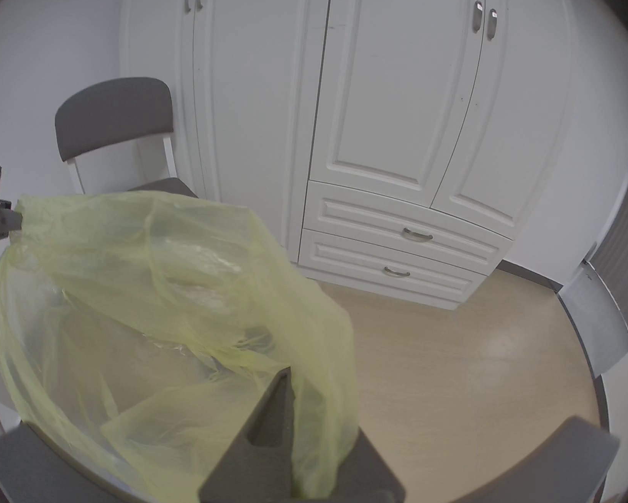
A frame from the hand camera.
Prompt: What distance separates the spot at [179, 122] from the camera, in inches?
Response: 20.9 inches

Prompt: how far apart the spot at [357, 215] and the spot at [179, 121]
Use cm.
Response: 69.9 centimetres

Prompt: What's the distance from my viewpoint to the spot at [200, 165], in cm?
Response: 63.2 centimetres

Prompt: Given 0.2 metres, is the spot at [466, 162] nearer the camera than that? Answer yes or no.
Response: no

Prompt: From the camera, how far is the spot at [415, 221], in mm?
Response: 627 millimetres

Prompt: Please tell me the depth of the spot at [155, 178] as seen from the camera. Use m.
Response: 0.682 metres

